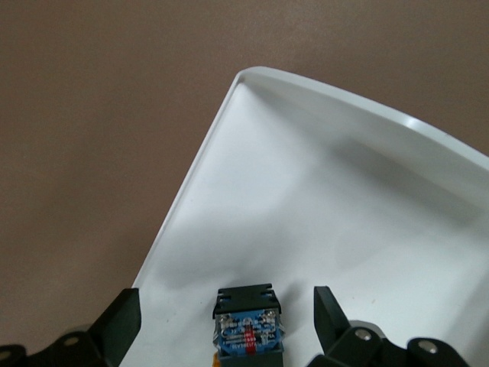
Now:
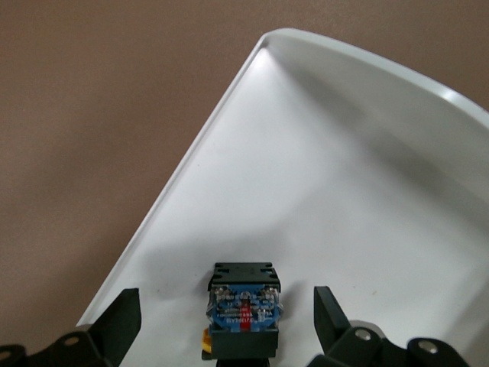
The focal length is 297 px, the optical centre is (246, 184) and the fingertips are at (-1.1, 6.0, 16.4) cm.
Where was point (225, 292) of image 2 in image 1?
[228, 320]
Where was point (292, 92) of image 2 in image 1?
[270, 118]
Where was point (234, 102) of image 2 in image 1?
[219, 135]
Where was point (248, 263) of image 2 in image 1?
[249, 286]
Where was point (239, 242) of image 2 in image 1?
[238, 267]
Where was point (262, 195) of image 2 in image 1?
[254, 220]
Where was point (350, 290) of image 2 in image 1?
[349, 301]
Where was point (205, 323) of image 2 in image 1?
[213, 351]
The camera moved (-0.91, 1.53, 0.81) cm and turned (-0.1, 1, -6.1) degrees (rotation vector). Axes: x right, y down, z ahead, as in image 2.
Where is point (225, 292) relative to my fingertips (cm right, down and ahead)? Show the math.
Match in image 1: (228, 320)
Lens distortion: small
Without the rotation = (228, 320) rotated by (0.1, -1, 6.1) degrees = (208, 317)
Shift in y = 317 - 292 = 25 px
Pixels from centre = 317 - 184 = 133 px
Depth = (focal length · move down - pixels from centre · move ahead) / shift = (297 · 1.53 - 133 · 0.81) / 25 = (454.41 - 107.73) / 25 = 346.68 / 25 = 13.9 cm
Right of the camera = (x - centre x) · depth / focal length = (225 - 246) · 13.9 / 297 = -1.0 cm
Down from the camera = (y - centre y) · depth / focal length = (292 - 184) · 13.9 / 297 = 5.1 cm
Offset = (right, down, depth) - fingertips = (-1.0, 5.1, 13.9) - (-1.1, 6.0, 16.4) = (0.1, -0.9, -2.5) cm
Would closing now pinch that exact spot? maybe
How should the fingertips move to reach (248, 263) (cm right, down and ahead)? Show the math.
Match in image 1: (249, 286)
Lens distortion: small
Without the rotation = (249, 286) rotated by (0.1, -1, 6.1) degrees = (233, 285)
Shift in y = 285 - 263 = 22 px
Pixels from centre = 285 - 184 = 101 px
Depth = (focal length · move down - pixels from centre · move ahead) / shift = (297 · 1.53 - 101 · 0.81) / 22 = (454.41 - 81.81) / 22 = 372.6 / 22 = 16.9 cm
Right of the camera = (x - centre x) · depth / focal length = (248 - 246) · 16.9 / 297 = 0.1 cm
Down from the camera = (y - centre y) · depth / focal length = (263 - 184) · 16.9 / 297 = 4.5 cm
Offset = (right, down, depth) - fingertips = (0.1, 4.5, 16.9) - (-1.1, 6.0, 16.4) = (1.2, -1.5, 0.5) cm
Would closing now pinch that exact spot? maybe
